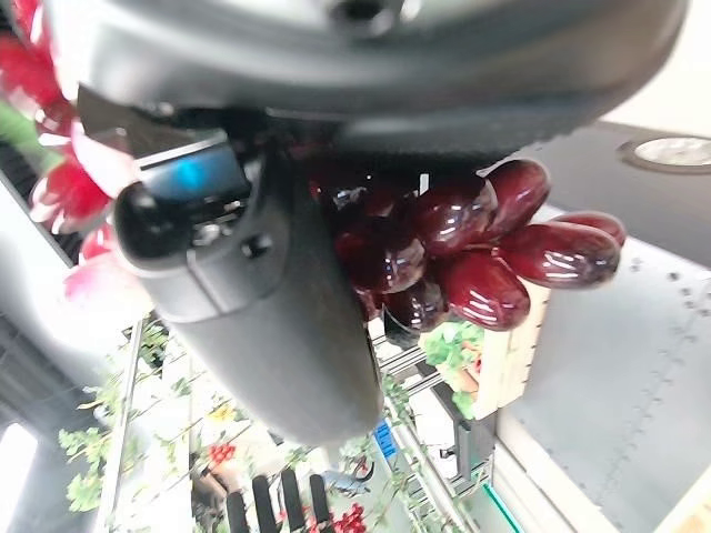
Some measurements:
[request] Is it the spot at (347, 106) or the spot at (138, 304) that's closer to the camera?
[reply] the spot at (347, 106)
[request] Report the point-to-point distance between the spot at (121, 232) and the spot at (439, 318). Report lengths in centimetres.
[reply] approx. 8.8 centimetres
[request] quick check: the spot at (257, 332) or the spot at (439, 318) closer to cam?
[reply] the spot at (257, 332)
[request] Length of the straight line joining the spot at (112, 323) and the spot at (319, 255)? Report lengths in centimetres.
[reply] approx. 6.5 centimetres
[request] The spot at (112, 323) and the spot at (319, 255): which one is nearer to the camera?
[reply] the spot at (319, 255)
